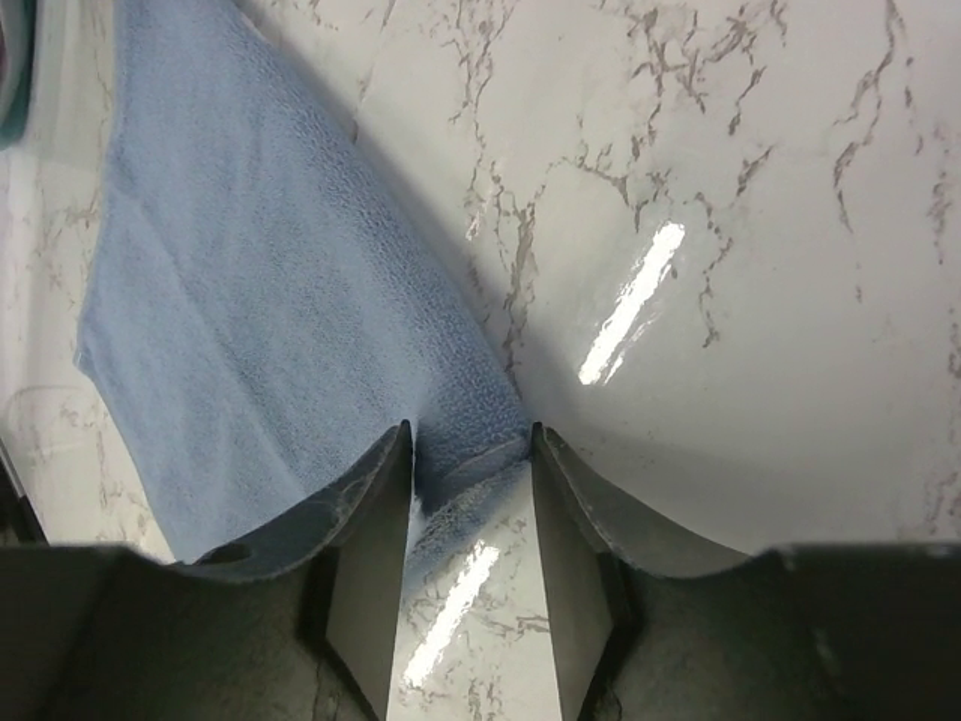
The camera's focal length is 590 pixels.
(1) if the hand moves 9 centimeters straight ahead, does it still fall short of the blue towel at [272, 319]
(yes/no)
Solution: No.
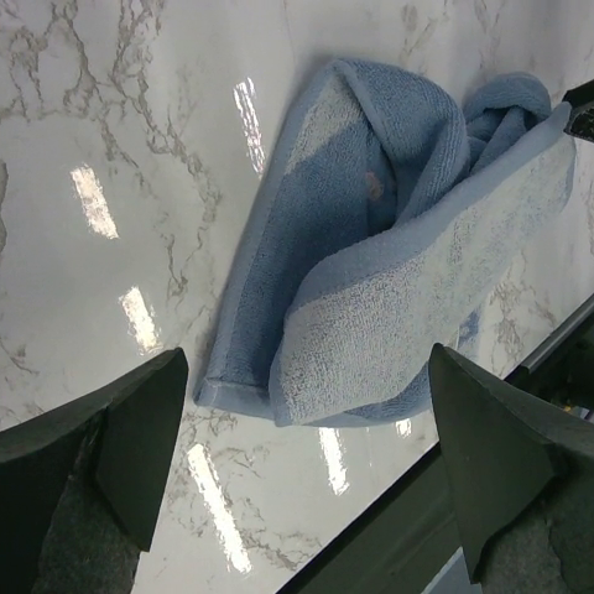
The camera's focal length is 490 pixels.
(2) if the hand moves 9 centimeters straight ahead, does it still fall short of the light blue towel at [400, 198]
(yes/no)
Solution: Yes.
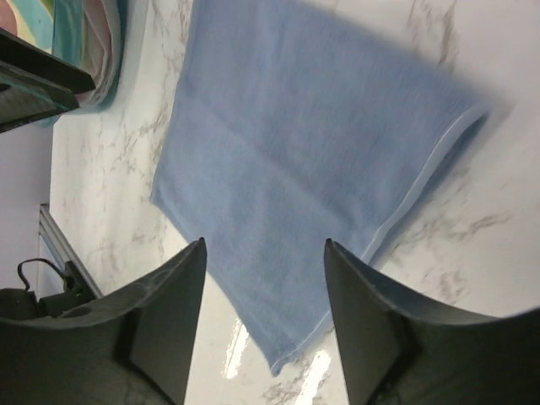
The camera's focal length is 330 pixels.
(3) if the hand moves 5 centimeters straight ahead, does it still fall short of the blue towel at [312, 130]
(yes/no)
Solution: Yes.
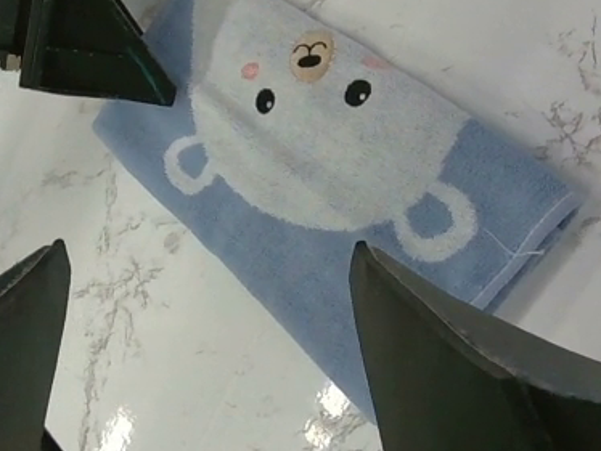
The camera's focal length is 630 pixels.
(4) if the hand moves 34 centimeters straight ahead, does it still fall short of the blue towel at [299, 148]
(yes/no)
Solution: No.
